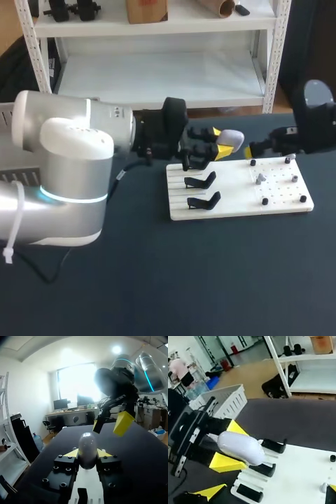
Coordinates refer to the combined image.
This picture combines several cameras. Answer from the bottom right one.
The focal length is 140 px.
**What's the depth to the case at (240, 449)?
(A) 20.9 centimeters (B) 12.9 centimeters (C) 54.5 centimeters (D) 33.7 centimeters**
B

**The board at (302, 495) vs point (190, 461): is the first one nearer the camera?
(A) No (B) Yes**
B

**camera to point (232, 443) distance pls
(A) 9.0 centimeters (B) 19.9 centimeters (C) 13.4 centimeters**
C

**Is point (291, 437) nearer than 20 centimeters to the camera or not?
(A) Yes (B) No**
B

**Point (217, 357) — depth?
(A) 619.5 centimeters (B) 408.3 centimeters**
B

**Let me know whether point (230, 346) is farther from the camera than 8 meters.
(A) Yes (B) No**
B

